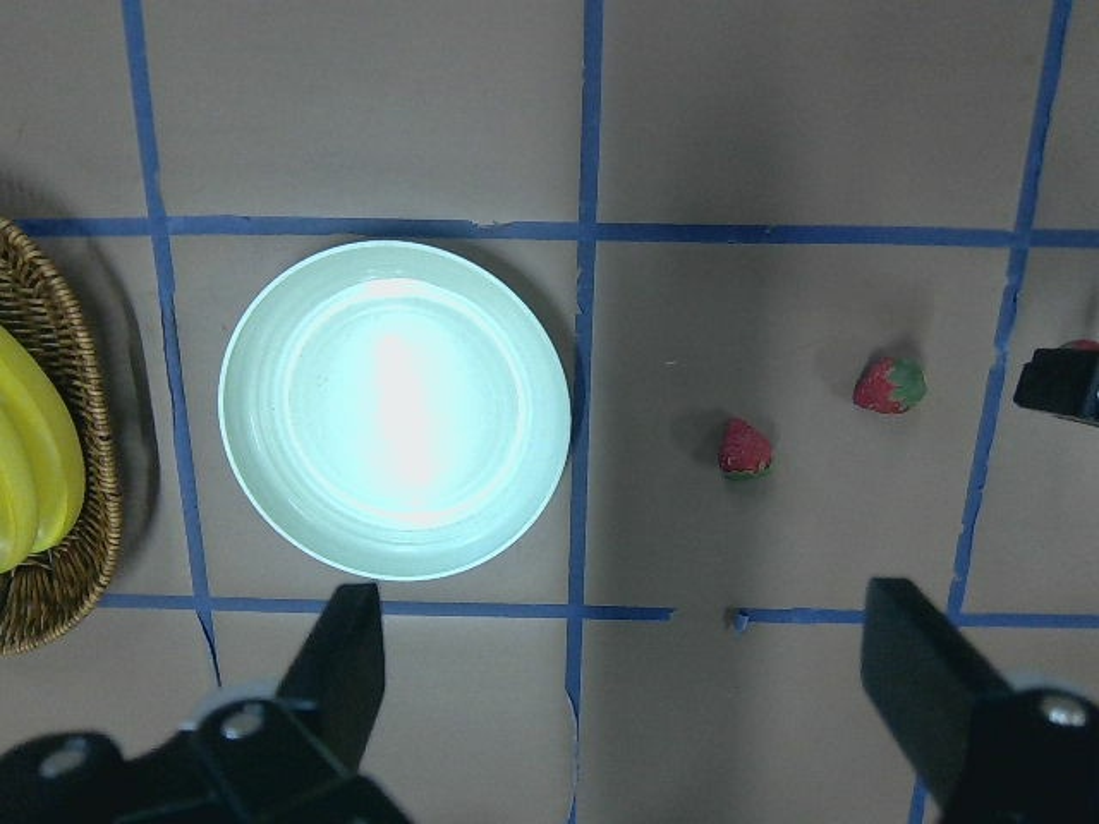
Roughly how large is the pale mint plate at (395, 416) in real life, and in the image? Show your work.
Real span ≈ 19.6 cm
Edges: (236, 331), (554, 490)
Span in pixels = √((554 - 236)² + (490 - 331)²) = 356 px
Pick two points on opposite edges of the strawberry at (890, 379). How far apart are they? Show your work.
Real span ≈ 3.0 cm
Edges: (890, 357), (890, 412)
Span in pixels = 412 - 357 = 55 px
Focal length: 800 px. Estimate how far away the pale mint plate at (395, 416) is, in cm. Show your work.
Depth = focal length · real span / span in pixels = 800 · 19.6 / 356 = 44.0 cm
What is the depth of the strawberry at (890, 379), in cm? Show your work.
Depth = focal length · real span / span in pixels = 800 · 3.0 / 55 = 43.6 cm
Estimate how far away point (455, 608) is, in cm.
51.0
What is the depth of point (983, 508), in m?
0.487
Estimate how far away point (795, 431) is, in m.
0.474
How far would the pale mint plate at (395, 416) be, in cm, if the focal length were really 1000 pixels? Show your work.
Depth = focal length · real span / span in pixels = 1000 · 19.6 / 356 = 55.1 cm
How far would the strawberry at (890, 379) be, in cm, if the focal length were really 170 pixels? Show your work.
Depth = focal length · real span / span in pixels = 170 · 3.0 / 55 = 9.3 cm
